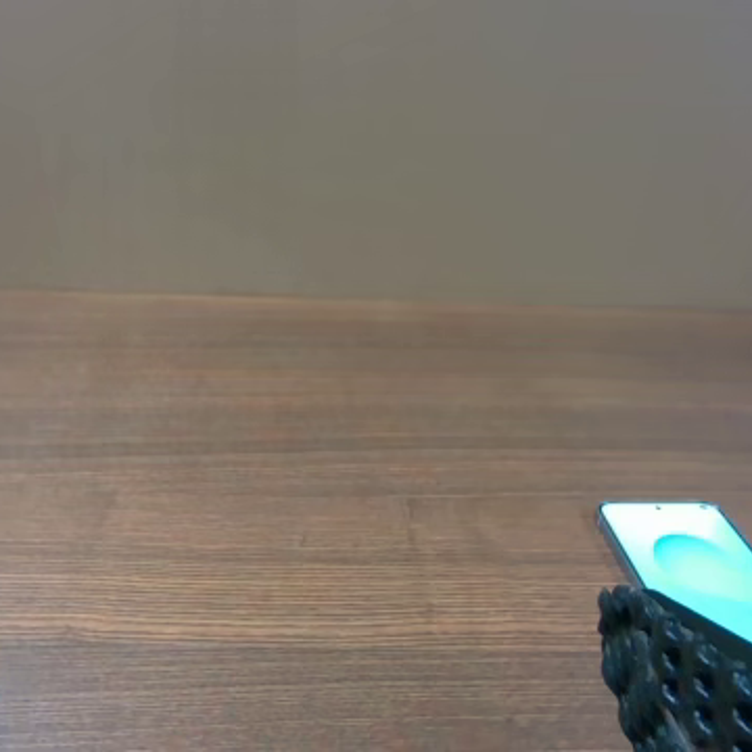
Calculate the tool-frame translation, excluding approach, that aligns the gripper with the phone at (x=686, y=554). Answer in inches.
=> right by 7.8 in, down by 6.4 in
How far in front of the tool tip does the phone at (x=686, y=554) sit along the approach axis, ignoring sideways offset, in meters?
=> approx. 0.201 m
